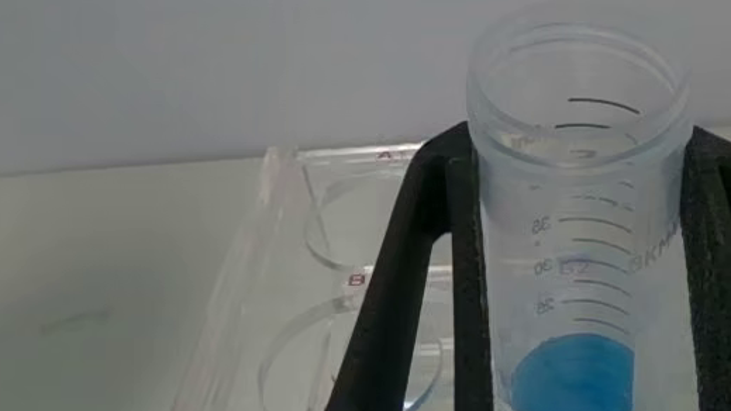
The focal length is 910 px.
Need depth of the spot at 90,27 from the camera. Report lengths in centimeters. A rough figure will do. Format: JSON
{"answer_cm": 31}
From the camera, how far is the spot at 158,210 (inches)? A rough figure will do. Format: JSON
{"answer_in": 13}
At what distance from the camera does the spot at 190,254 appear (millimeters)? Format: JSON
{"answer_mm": 324}
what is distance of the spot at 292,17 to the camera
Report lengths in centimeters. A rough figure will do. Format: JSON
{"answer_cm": 29}
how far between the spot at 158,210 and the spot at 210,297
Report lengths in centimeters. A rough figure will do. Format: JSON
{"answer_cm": 5}
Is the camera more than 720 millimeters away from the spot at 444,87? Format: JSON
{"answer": false}
